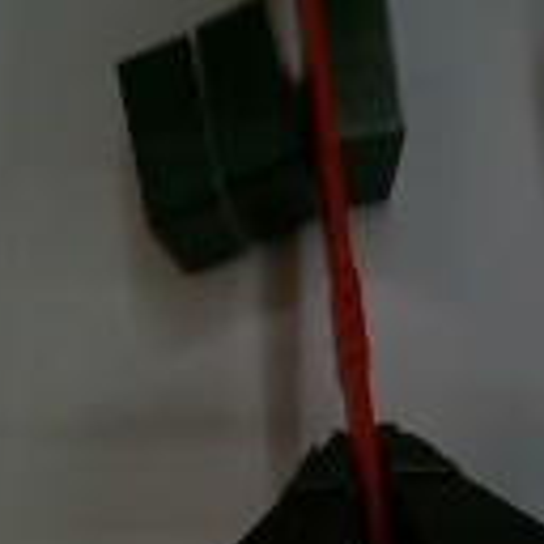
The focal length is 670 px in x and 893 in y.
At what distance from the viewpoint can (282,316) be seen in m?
0.197

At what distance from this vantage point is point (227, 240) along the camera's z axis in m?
0.189

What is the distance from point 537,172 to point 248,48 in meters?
0.088

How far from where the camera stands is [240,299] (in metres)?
0.200

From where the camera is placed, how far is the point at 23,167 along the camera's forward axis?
221 mm

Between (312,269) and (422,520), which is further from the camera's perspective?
(312,269)

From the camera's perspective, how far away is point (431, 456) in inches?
4.46

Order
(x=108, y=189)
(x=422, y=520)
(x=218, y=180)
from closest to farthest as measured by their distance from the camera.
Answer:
(x=422, y=520), (x=218, y=180), (x=108, y=189)

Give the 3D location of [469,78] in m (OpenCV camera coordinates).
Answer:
(0.060, -0.044, 0.201)

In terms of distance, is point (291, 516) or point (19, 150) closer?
point (291, 516)

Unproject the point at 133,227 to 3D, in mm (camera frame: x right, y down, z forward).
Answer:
(-42, -10, 211)

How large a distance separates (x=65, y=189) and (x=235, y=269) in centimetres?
5.8

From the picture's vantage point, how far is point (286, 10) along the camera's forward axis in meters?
0.216

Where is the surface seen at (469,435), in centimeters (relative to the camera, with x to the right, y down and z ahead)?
(5.5, 3.4, 18.0)

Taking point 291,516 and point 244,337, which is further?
point 244,337

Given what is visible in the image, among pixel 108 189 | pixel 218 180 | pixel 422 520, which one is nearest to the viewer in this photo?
pixel 422 520

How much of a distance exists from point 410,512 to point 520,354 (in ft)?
0.328

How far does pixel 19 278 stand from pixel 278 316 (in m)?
0.081

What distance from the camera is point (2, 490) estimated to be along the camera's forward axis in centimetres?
20.1

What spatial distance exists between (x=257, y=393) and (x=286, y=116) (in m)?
0.062

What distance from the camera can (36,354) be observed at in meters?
0.208

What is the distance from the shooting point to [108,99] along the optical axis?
221 mm

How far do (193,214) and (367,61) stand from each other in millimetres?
51
